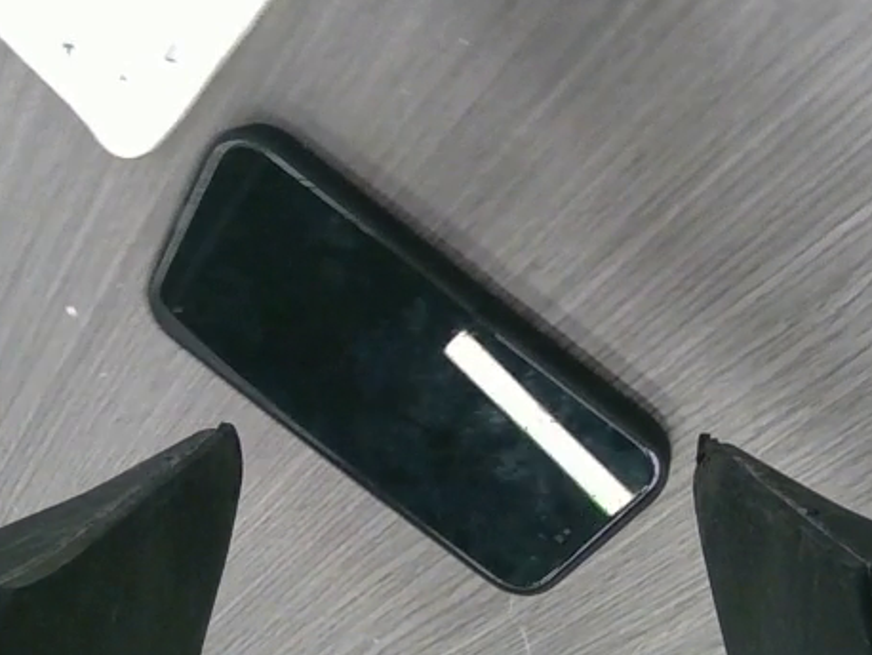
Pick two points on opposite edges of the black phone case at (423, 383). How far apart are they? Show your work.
Real span ≈ 15.1 cm
Edge pixels: (184, 204), (618, 530)
Span in the image = √((618 − 184)² + (530 − 204)²) = 543 px
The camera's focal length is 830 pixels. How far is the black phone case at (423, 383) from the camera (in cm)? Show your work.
Depth = focal length × real span / span in the image = 830 × 15.1 / 543 = 23.1 cm
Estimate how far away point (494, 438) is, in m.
0.230
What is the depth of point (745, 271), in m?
0.199
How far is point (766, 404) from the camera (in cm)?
21.3
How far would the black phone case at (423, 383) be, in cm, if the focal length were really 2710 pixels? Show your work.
Depth = focal length × real span / span in the image = 2710 × 15.1 / 543 = 75.4 cm
